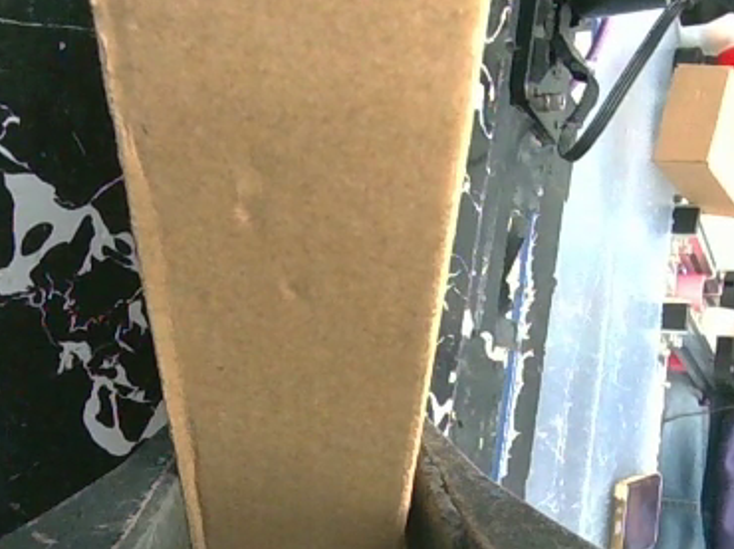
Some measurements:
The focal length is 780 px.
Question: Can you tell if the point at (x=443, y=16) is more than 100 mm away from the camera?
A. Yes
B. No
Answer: B

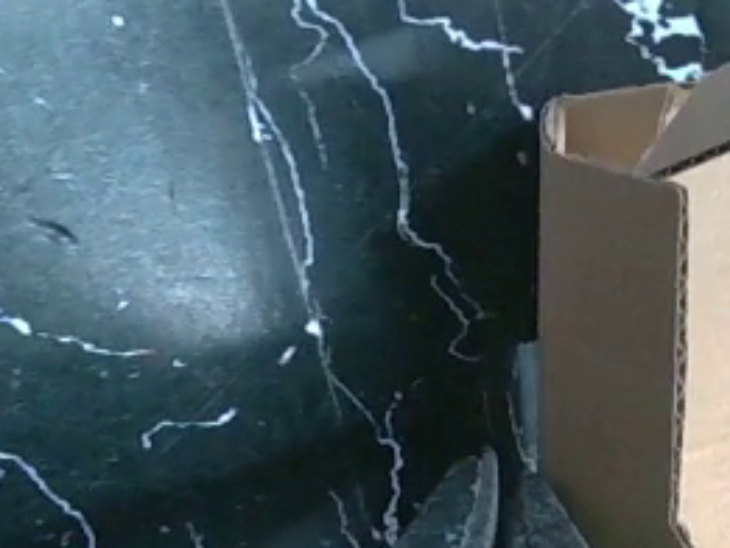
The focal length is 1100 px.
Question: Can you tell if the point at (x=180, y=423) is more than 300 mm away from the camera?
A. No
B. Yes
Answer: A

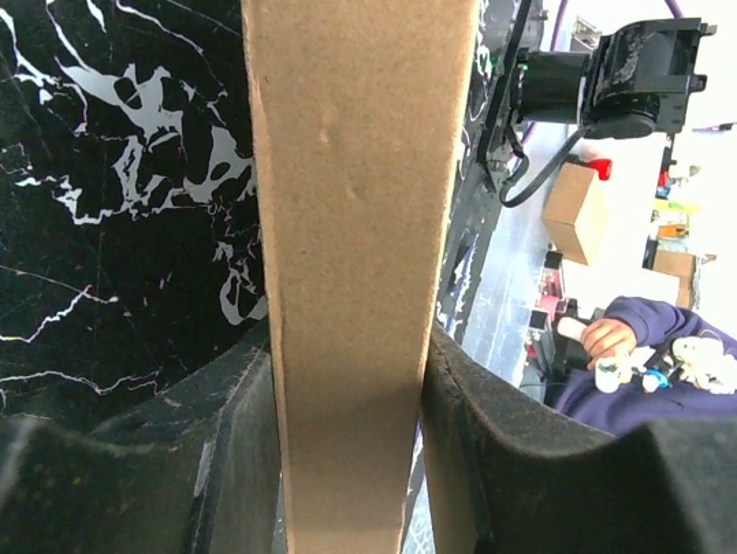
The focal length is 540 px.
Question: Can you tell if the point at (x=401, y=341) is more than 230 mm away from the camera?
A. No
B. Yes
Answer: A

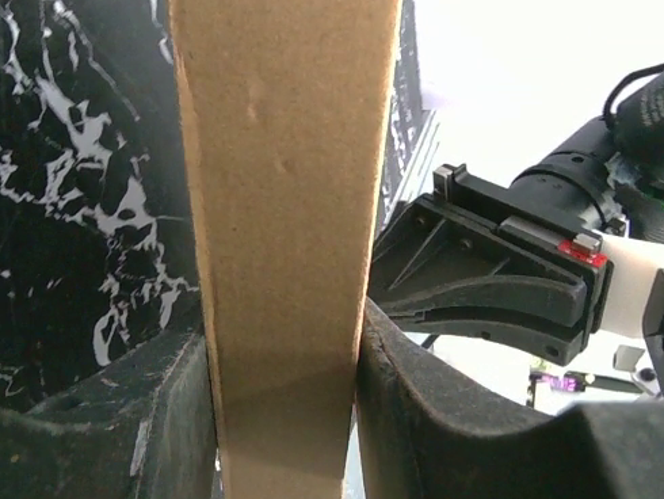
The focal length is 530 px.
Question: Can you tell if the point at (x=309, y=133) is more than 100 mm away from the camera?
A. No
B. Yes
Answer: A

